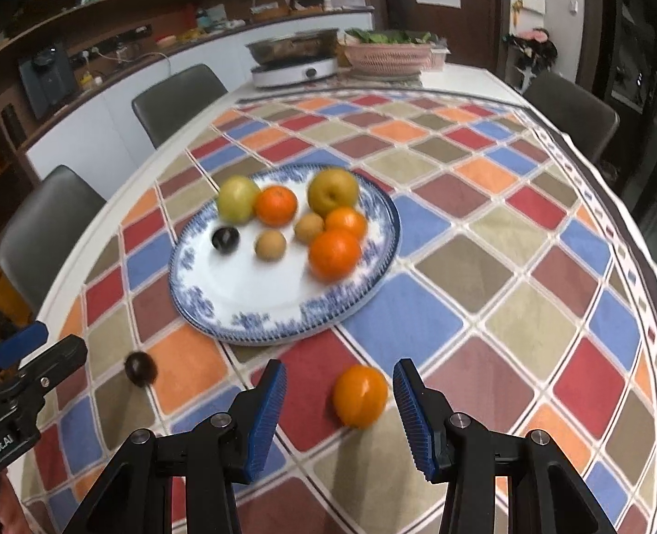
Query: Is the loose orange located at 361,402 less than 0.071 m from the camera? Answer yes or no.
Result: no
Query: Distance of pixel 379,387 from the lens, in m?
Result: 0.145
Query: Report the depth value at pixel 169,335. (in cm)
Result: 21.3
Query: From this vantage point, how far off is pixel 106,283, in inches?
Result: 10.7
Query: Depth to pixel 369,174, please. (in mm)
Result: 316
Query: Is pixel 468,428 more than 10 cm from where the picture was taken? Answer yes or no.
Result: no
